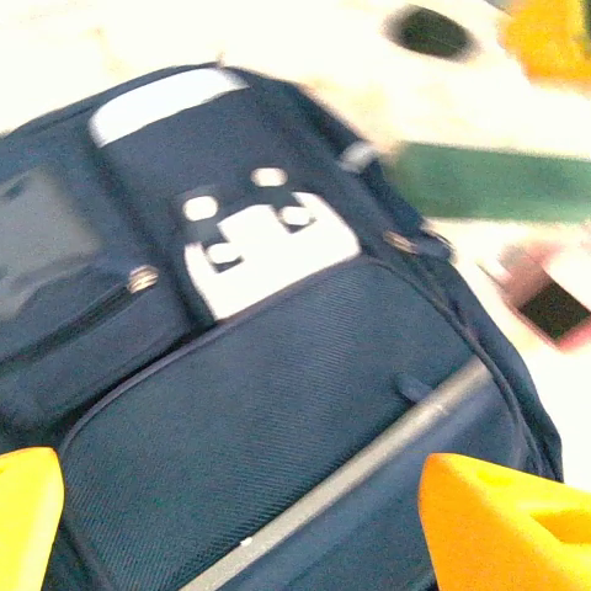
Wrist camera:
sideways offset of the green notebook from fingertips	0.227 meters to the right.
axial distance tip to the green notebook	0.358 meters.
